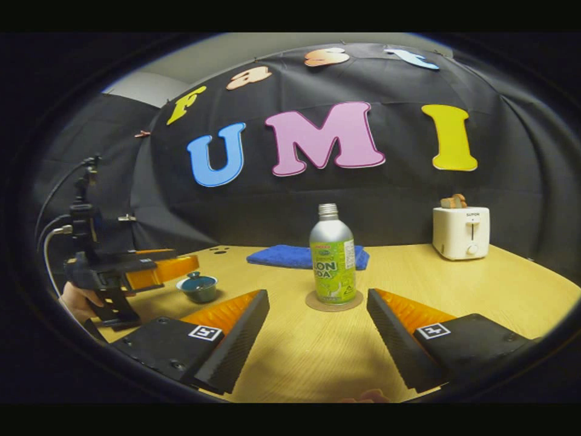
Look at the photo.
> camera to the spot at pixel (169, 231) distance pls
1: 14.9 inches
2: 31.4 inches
2
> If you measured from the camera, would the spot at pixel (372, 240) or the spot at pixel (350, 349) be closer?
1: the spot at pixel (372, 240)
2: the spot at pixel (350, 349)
2
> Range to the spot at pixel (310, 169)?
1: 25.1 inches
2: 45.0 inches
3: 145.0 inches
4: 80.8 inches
1
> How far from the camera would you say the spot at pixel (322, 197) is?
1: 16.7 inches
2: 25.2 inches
2
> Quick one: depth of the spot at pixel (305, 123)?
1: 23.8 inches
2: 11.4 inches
1
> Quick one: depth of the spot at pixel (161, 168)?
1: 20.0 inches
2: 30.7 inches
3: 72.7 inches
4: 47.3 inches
2
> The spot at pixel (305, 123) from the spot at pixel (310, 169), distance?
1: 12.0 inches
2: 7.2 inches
2
